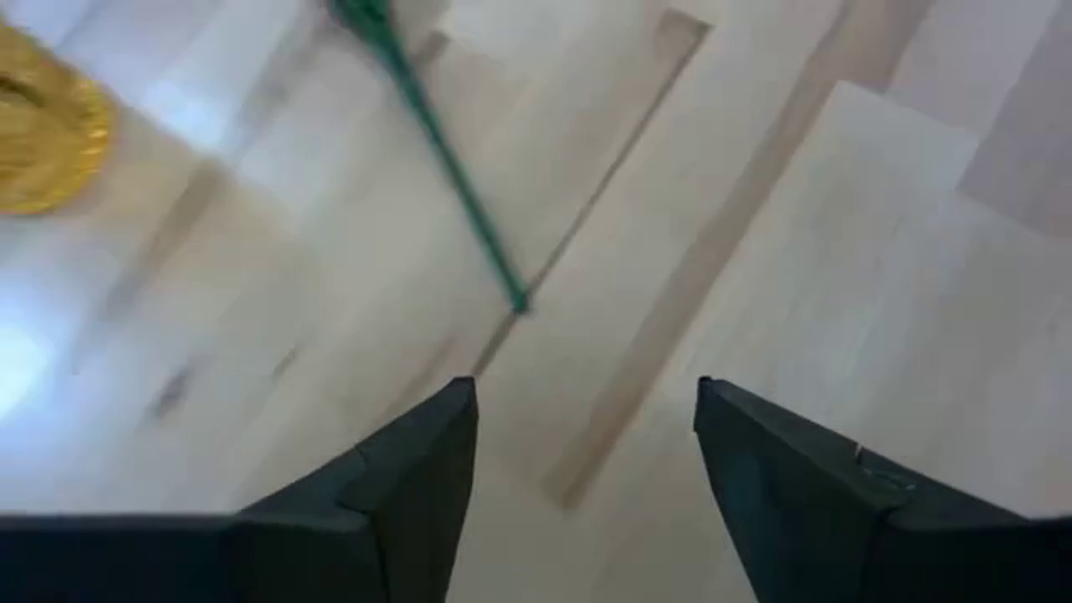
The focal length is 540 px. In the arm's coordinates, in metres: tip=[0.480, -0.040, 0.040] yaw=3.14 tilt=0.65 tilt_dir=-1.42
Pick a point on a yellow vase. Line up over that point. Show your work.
Yellow vase: at (54, 103)
Spot straight below the gripper: (596, 419)
Error right in the picture ≈ -0.183 m
Error up in the picture ≈ 0.109 m
Picture right, in the arm's axes = (cos(yaw), sin(yaw)) = (cos(3.14), sin(3.14)) = (-1.000, 0.002)
Picture up, in the arm's axes = (-sin(yaw), cos(yaw)) = (-0.002, -1.000)
Move = error right × picture right + error up × picture up = -0.183 × (-1.000, 0.002) + 0.109 × (-0.002, -1.000) = (0.183, -0.109) m
Goal = tip + move = (0.480, -0.040) + (0.183, -0.109) = (0.663, -0.149) m
Distance to move = √(0.183² + (-0.109)²) = 0.213 m
Lined up to begin with (within 0.02 m)? 0.213 ≥ 0.02, so no
